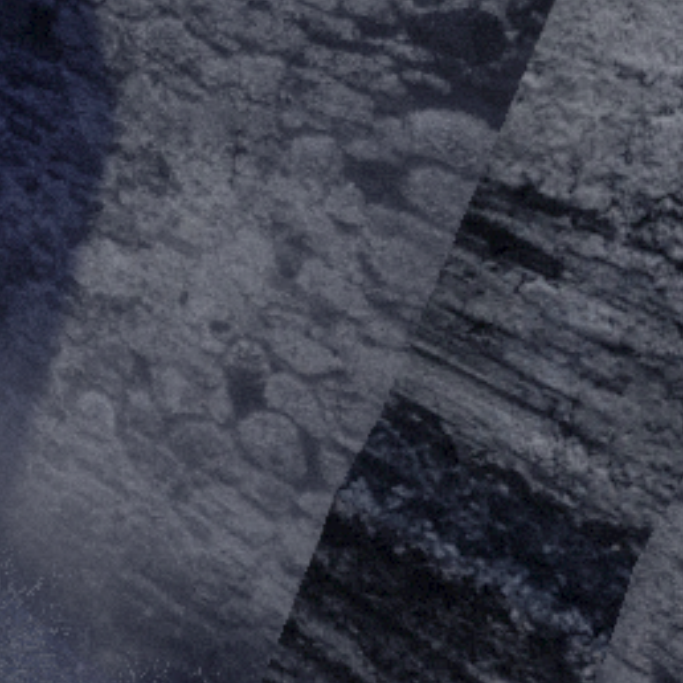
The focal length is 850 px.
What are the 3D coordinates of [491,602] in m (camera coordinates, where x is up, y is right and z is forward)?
(-0.51, 0.30, 1.98)

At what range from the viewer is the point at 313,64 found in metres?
3.03

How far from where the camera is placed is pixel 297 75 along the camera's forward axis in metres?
3.06

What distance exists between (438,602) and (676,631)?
1.51 meters

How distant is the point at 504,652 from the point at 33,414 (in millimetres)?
2693

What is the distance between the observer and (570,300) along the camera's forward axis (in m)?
1.89

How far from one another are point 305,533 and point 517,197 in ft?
6.99

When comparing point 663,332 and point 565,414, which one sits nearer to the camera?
point 663,332

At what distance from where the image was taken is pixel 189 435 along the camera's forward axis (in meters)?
3.71

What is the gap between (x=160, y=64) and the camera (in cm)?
324

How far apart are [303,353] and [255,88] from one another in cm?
105

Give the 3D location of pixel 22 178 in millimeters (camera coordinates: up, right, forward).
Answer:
(732, -1451, 3652)

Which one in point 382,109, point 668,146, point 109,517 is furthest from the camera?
point 109,517

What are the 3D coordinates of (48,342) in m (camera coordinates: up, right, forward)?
(0.00, -1.35, 3.85)

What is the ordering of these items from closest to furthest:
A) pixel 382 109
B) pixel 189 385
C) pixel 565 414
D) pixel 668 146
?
pixel 668 146 < pixel 565 414 < pixel 382 109 < pixel 189 385

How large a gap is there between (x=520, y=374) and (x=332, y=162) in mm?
1416

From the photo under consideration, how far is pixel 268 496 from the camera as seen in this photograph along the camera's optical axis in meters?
3.65

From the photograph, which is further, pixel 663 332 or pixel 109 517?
pixel 109 517

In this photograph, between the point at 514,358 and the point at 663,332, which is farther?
the point at 514,358

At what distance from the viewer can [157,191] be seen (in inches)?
135

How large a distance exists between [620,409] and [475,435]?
0.32m

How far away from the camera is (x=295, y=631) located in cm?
222

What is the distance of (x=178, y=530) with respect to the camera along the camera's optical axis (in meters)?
3.87
